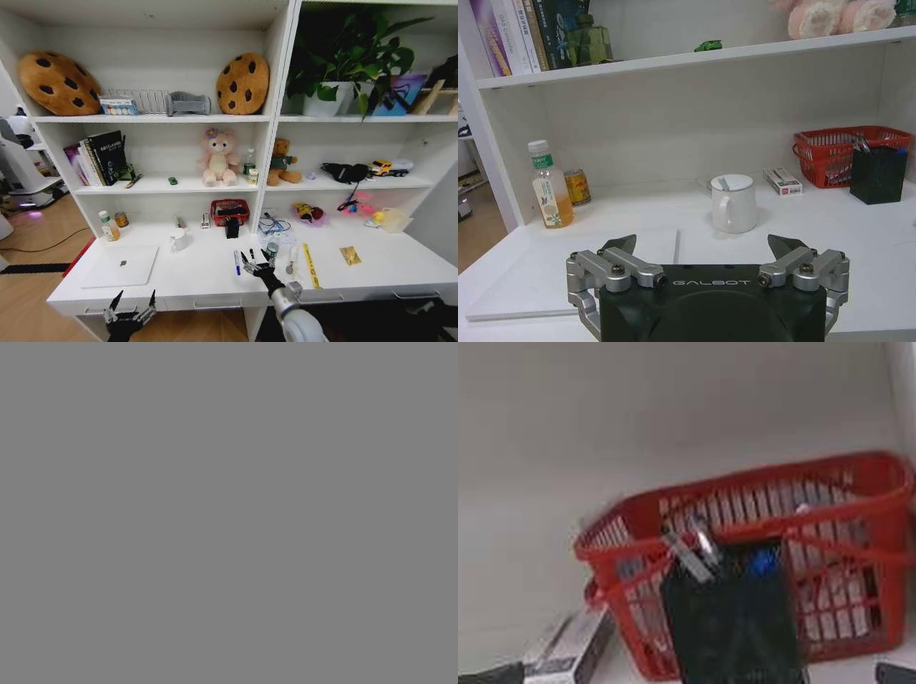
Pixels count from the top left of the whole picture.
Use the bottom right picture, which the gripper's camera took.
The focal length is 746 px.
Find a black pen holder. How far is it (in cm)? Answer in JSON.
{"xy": [734, 626], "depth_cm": 41.5}
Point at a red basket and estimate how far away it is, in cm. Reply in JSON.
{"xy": [799, 542], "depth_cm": 47.7}
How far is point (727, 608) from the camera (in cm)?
41.2
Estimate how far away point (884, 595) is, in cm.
48.9
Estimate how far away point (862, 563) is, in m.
0.481
